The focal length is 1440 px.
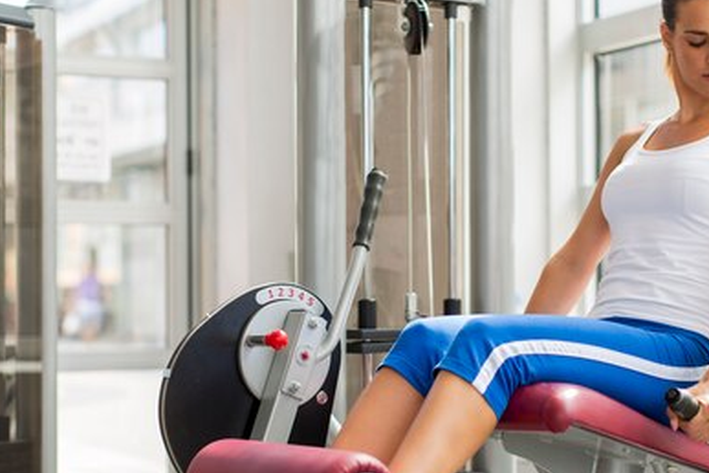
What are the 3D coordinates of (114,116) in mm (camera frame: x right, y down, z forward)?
(-836, -418, 5092)

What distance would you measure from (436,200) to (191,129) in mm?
2109

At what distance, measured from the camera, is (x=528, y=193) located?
4198mm

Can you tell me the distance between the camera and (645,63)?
13.4 feet

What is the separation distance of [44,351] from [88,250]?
152 centimetres

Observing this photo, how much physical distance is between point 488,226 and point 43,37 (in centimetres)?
123

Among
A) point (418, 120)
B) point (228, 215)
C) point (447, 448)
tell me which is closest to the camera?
point (447, 448)

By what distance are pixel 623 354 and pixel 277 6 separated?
2935 millimetres

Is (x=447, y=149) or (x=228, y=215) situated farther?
(x=228, y=215)

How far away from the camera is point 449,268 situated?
10.5 feet

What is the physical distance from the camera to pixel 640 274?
2.39 m

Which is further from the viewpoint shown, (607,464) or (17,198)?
(17,198)

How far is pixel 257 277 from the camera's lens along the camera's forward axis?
15.6ft

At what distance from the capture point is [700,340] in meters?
2.31

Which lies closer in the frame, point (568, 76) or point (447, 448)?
point (447, 448)

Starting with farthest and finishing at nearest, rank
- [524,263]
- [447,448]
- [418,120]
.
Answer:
[524,263] > [418,120] > [447,448]

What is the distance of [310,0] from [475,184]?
1.94 feet

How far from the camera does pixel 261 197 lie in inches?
190

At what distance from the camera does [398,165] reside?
3.16 m

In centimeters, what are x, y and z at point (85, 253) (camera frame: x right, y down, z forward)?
(-94, 6, 508)

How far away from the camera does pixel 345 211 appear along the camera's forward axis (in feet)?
9.77

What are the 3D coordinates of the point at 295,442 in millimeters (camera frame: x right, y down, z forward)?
(-105, 368, 2573)

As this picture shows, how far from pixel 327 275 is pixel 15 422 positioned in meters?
1.08
